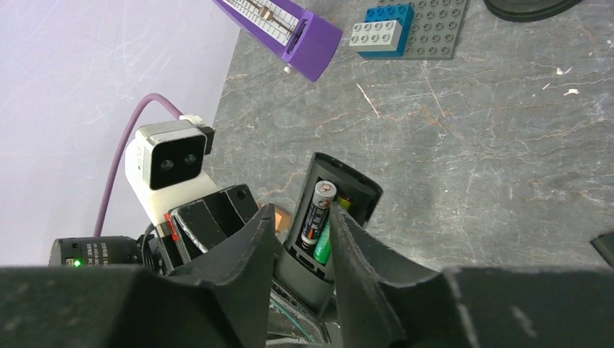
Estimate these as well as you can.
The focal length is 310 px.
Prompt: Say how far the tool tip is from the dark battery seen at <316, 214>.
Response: The dark battery seen at <316, 214> is located 1.3 centimetres from the end effector's fingertips.

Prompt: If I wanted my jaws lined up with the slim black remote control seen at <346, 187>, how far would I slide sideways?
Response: The lateral move that lines the hand up with the slim black remote control seen at <346, 187> is 2.1 centimetres to the right.

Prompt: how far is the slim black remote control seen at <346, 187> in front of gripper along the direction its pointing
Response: In the gripper's forward direction, the gap from the tips to the slim black remote control seen at <346, 187> measures 0.7 centimetres.

